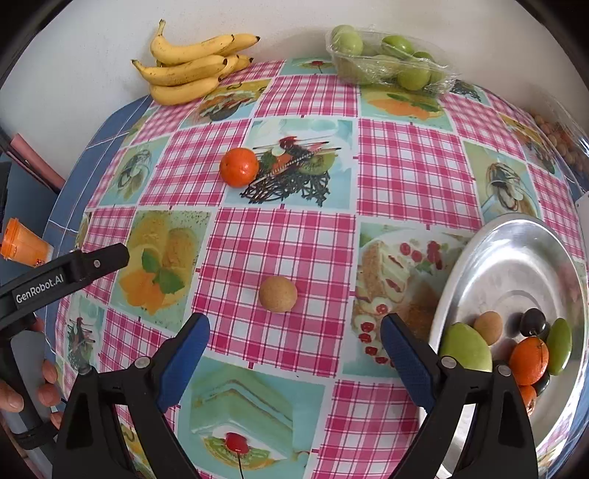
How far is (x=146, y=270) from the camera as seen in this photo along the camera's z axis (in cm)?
19.5

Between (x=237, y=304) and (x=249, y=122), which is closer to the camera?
(x=237, y=304)

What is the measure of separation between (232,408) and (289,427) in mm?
45

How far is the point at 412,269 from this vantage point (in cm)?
15.4

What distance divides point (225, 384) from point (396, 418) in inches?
5.16

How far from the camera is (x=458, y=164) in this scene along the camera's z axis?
0.573 feet

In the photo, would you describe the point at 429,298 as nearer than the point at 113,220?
Yes

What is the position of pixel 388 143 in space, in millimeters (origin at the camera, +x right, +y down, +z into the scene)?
(96, -110, 194)

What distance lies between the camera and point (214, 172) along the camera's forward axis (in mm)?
220

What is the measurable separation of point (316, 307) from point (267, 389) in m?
0.072

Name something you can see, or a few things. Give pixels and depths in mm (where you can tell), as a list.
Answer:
- small round tan fruit (277,295): 144 mm
- steel bowl (515,251)
- orange mandarin (238,167): 180 mm

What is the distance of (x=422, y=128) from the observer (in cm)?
19.5

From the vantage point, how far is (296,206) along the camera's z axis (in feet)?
0.614

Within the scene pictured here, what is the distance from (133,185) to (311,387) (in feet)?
1.047

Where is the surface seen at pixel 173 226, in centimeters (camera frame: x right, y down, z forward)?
(-12.1, -2.7, 20.5)

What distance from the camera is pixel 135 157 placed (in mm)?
269

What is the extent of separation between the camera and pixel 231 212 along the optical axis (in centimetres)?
19.8

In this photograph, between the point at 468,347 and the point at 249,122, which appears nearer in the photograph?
the point at 468,347
